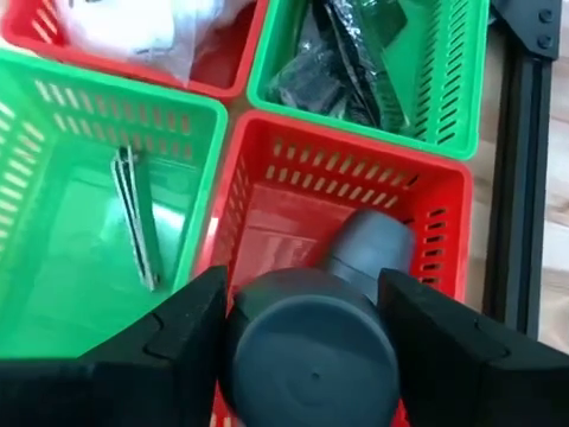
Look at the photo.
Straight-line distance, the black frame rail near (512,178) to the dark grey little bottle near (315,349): 214 mm.
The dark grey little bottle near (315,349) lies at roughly 74 mm from the camera.
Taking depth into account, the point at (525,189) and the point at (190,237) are 201 mm apart.
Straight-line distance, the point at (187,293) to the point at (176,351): 24 mm.
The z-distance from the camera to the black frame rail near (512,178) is 237 mm.
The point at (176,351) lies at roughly 61 mm from the camera.
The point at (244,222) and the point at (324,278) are 135 mm apart.
